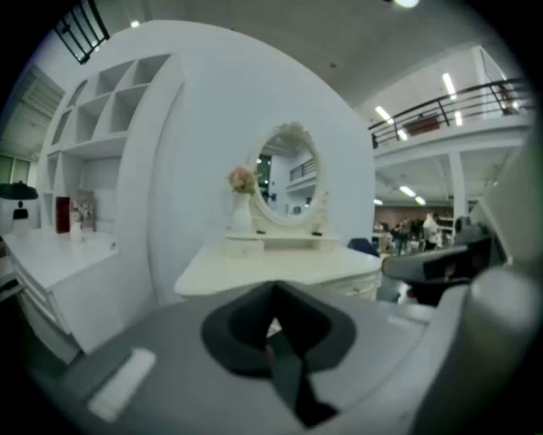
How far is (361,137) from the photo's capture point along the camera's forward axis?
104.3cm

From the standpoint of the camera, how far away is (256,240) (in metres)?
0.616

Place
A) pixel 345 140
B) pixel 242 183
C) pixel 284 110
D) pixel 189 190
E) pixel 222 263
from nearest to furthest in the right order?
pixel 222 263, pixel 242 183, pixel 189 190, pixel 284 110, pixel 345 140

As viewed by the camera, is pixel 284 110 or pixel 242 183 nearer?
pixel 242 183

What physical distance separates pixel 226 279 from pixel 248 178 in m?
0.421

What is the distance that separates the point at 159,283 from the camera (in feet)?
1.990

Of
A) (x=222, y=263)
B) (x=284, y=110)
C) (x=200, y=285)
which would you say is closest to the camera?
(x=200, y=285)

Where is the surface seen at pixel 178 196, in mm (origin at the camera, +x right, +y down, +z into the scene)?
(-534, -120, 630)

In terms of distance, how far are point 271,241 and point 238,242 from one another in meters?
0.262

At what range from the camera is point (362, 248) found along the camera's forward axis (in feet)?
3.347

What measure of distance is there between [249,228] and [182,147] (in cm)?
62.6

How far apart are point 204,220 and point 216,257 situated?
28.7 centimetres

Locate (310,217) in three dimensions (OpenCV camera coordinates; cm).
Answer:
(26.0, 0.1, 83.7)

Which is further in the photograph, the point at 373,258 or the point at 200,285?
the point at 373,258

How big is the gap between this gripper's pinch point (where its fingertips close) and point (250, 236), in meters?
0.507

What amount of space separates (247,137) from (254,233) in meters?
0.591

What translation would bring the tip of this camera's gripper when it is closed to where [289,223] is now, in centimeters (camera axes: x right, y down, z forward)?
(10.1, -2.1, 67.8)

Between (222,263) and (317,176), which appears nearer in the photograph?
(222,263)

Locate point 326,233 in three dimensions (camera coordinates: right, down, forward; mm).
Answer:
(389, 111, 878)

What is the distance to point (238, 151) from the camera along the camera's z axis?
0.711m

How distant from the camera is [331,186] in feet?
3.028

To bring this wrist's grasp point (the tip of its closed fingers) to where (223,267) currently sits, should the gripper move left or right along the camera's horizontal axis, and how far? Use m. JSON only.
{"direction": "left", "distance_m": 0.182}

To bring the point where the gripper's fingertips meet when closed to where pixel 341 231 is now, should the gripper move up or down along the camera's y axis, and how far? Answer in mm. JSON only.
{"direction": "down", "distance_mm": 62}

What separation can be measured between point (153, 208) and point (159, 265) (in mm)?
347

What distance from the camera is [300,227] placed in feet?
2.728

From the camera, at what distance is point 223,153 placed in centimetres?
68.7

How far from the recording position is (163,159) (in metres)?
0.577
